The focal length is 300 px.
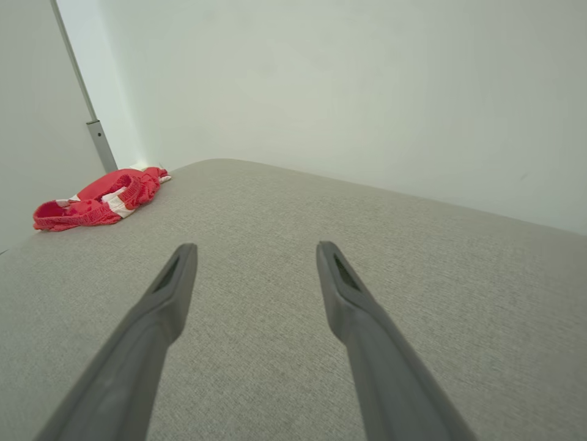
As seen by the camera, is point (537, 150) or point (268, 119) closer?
point (537, 150)

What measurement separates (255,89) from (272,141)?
12.0 cm

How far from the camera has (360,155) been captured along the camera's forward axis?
616mm

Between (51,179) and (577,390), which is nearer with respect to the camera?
(577,390)

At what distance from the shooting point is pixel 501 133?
0.471 metres

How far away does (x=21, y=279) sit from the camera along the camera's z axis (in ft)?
1.072

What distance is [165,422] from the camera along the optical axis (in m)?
0.181

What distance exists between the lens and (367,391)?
0.218 ft

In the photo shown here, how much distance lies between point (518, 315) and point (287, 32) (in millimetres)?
598

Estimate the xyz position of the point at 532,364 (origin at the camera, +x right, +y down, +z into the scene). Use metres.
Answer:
(0.152, 0.091, 0.191)

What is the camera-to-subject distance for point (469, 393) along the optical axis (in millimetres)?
178

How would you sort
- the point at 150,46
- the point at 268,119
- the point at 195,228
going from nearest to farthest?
the point at 195,228 → the point at 268,119 → the point at 150,46

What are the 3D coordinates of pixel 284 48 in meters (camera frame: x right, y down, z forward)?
(-0.019, -0.339, 0.617)

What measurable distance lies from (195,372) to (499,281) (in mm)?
252

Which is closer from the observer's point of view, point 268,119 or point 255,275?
point 255,275

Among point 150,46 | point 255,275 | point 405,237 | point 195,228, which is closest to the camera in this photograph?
point 255,275

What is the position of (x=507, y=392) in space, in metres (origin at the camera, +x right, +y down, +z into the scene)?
(0.127, 0.102, 0.177)

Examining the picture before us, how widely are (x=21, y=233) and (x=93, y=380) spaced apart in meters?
1.165

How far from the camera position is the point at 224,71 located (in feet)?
2.390

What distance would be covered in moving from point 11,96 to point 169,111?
1.439ft

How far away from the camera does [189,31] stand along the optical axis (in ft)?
2.428

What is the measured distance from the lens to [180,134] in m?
0.932

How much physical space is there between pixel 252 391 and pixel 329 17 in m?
0.590
